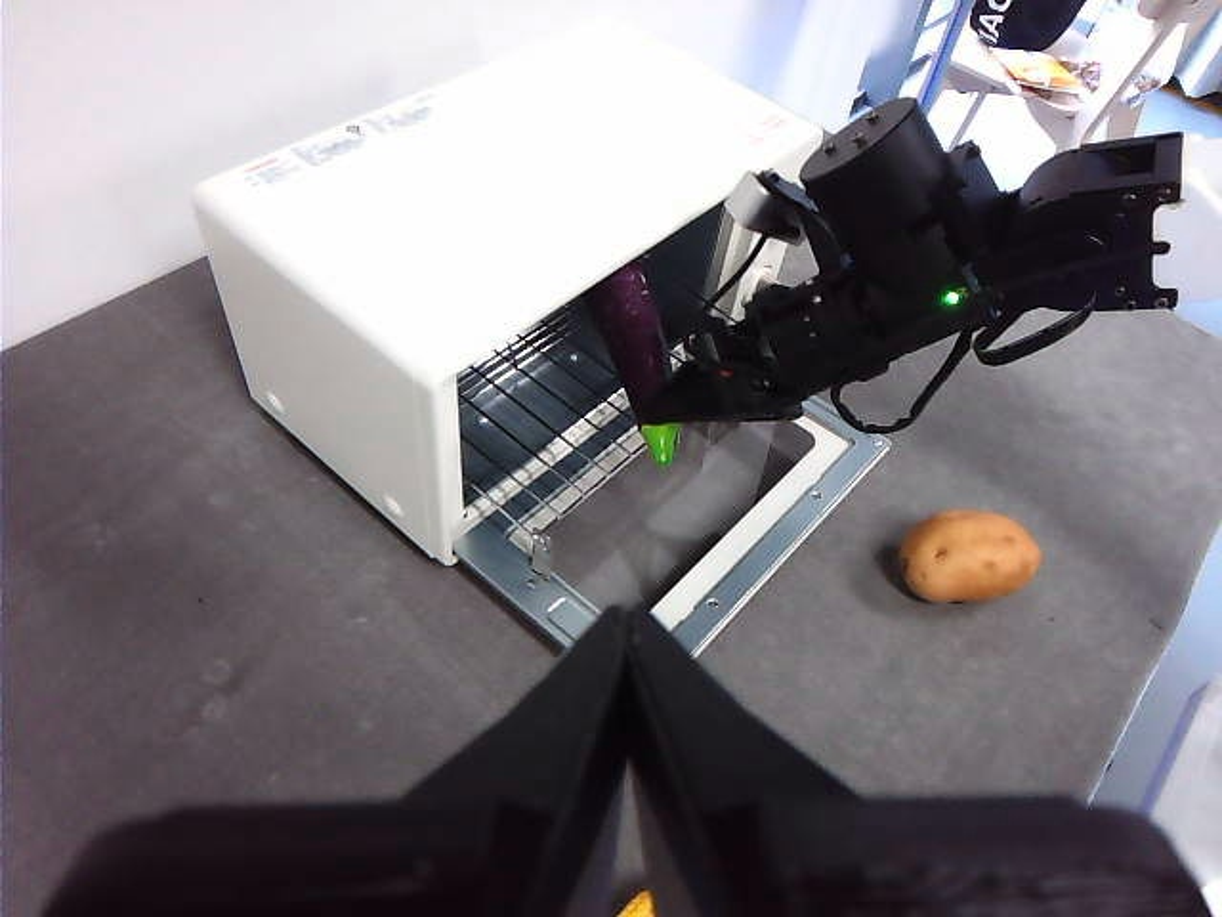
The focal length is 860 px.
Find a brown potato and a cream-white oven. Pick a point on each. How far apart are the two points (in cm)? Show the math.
Brown potato: pixel (972, 554), depth ≈ 57.9 cm
Cream-white oven: pixel (449, 251), depth ≈ 47.4 cm
Offset across the image ≈ 37.2 cm
Depth offset = 57.9 − 47.4 = 10.5 cm
Straight-line distance = √(offset across the image² + depth offset²) = √(37.2² + 10.5²) = 38.7 cm
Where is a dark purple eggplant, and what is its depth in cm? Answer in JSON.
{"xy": [631, 331], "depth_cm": 54.9}
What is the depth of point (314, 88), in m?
0.733
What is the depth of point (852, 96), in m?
1.660
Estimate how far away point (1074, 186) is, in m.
0.377
